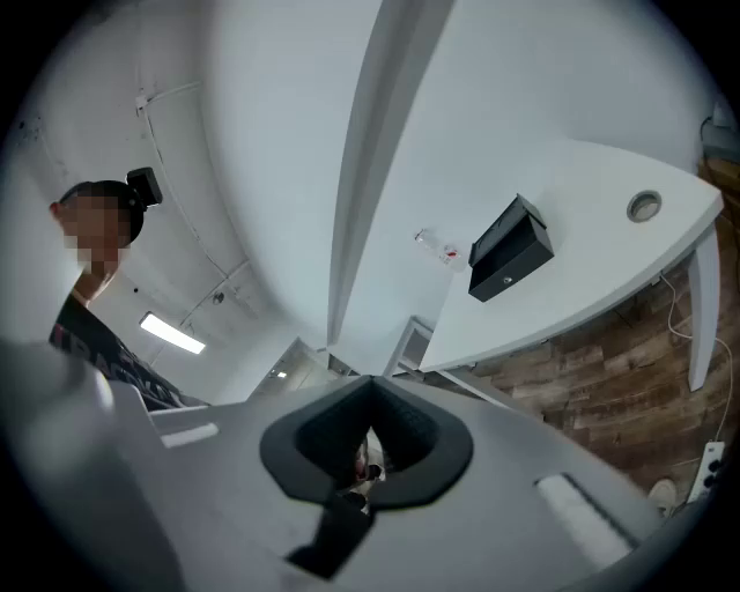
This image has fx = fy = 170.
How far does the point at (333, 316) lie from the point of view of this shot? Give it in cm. 215.7 centimetres
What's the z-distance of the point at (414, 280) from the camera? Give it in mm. 1110 millimetres
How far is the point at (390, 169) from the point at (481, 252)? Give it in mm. 561 millimetres
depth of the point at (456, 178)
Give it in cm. 59.9 centimetres
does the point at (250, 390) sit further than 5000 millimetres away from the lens No
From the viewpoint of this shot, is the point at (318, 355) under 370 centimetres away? No
